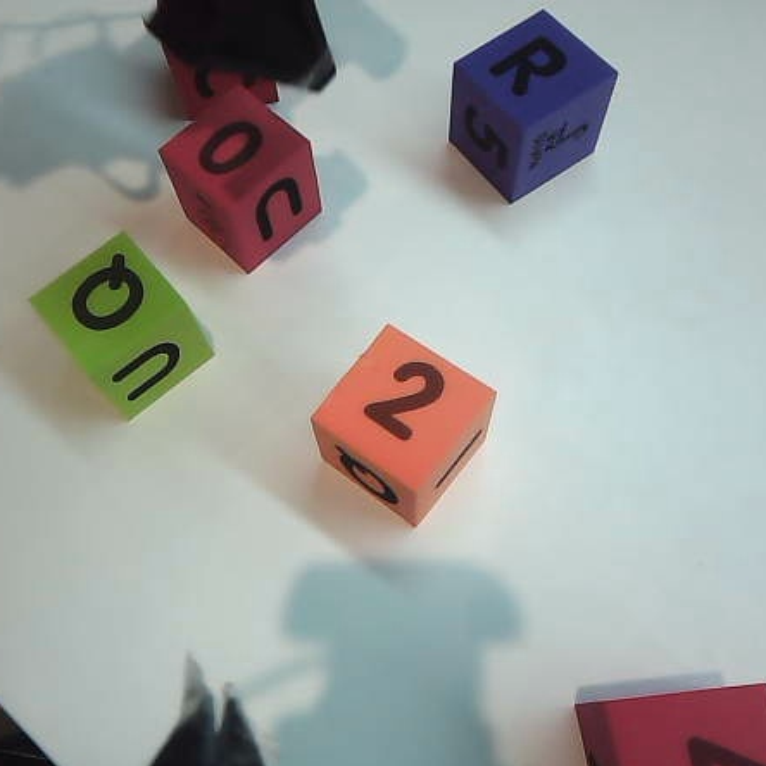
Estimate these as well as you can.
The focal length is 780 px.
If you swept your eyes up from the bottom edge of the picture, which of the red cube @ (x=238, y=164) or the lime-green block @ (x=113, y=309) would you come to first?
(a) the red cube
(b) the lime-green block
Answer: (b) the lime-green block
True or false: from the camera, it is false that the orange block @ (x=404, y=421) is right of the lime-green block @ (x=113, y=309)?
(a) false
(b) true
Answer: (a) false
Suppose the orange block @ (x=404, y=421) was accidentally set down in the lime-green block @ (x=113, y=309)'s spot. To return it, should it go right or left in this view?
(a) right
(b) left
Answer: (a) right
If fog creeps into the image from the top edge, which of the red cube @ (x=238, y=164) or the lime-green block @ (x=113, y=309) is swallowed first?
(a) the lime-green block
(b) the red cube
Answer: (b) the red cube
